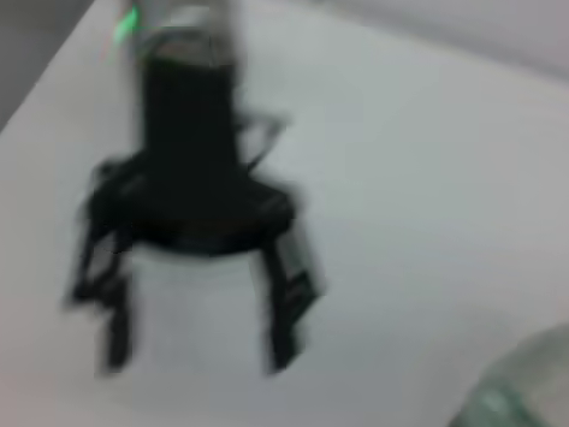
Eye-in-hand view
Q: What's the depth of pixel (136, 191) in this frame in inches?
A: Around 12.1 in
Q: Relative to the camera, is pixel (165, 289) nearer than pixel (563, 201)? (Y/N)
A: Y
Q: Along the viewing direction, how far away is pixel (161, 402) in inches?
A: Around 15.5 in
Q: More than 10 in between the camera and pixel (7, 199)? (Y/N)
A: Y
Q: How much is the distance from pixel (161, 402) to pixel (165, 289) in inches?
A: Around 3.0 in
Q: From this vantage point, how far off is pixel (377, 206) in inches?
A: Around 21.5 in
